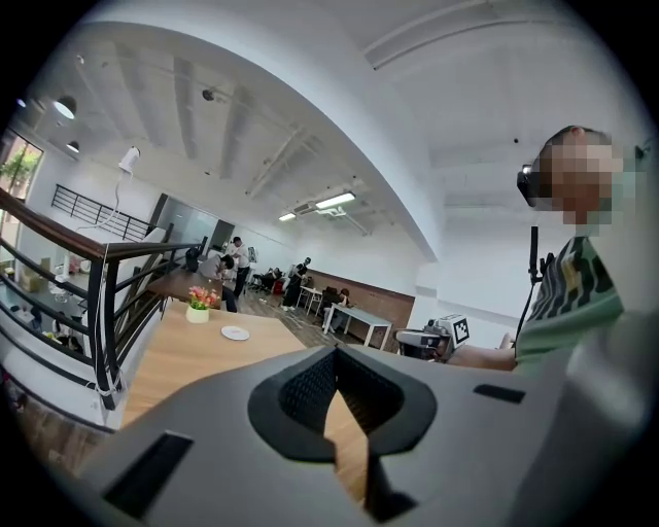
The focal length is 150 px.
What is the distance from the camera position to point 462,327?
0.29m

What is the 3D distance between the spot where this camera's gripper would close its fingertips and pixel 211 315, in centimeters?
107.0

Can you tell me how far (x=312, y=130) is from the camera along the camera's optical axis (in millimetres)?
878

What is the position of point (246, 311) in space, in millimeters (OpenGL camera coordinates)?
(-1869, -971, -3073)

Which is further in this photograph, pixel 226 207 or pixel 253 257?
pixel 226 207

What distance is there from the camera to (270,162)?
3162mm

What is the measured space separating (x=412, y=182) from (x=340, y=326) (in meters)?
3.66

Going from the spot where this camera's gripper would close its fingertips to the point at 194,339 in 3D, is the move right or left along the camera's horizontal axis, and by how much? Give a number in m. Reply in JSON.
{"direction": "left", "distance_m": 0.632}

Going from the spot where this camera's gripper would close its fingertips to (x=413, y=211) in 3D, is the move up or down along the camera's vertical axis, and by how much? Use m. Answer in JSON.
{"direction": "up", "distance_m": 0.672}

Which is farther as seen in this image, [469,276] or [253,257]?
[253,257]

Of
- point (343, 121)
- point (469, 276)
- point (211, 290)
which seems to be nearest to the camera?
point (343, 121)

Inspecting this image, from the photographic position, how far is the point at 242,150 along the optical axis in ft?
10.11

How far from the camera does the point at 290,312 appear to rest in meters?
4.27

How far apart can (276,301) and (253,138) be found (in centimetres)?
456.9

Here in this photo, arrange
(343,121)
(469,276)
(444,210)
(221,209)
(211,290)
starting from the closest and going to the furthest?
(343,121) → (211,290) → (469,276) → (444,210) → (221,209)

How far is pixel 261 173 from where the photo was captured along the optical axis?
3829 millimetres

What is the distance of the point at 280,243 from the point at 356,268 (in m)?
3.74

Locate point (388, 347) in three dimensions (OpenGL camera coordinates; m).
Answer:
(1.194, -1.723, -3.009)

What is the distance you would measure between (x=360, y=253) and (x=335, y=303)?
150.3cm

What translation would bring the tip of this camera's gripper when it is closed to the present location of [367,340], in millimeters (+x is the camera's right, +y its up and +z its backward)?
(621, -1294, -2558)

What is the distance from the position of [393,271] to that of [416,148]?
2433 millimetres

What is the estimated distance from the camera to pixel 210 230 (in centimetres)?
582.5

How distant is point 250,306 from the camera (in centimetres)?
351.8

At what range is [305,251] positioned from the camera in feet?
20.44

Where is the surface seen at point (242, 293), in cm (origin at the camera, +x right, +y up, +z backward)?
(-269.7, -81.2, -425.5)

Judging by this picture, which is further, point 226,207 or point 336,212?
point 226,207

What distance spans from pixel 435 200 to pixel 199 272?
3.68 metres
